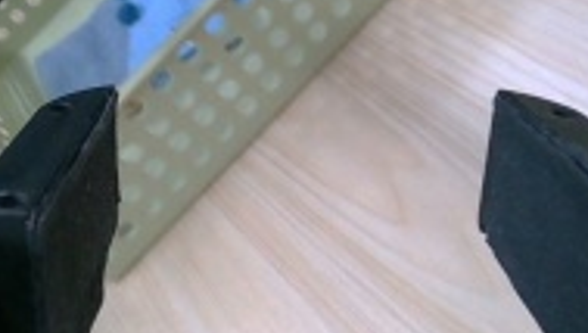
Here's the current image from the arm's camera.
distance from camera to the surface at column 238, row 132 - 30.0 cm
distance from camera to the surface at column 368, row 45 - 30.7 cm
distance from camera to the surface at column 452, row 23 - 29.2 cm
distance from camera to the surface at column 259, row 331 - 27.6 cm
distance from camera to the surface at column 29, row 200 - 6.6 cm
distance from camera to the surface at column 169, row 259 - 30.9 cm
